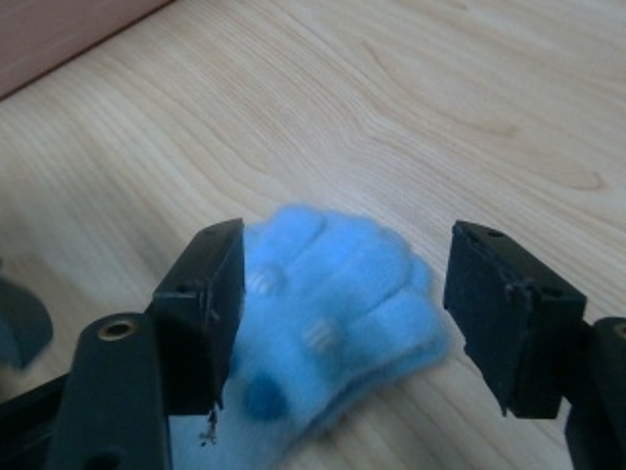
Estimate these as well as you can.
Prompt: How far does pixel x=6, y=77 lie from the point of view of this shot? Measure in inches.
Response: 9.6in.

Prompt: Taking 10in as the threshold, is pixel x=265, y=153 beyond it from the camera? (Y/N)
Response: N.

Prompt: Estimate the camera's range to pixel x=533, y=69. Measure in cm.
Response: 21.2cm.

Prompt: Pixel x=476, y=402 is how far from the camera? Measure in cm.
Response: 14.2cm.

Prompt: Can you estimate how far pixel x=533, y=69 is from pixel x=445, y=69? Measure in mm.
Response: 42mm.

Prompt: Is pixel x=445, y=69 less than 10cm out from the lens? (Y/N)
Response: N.

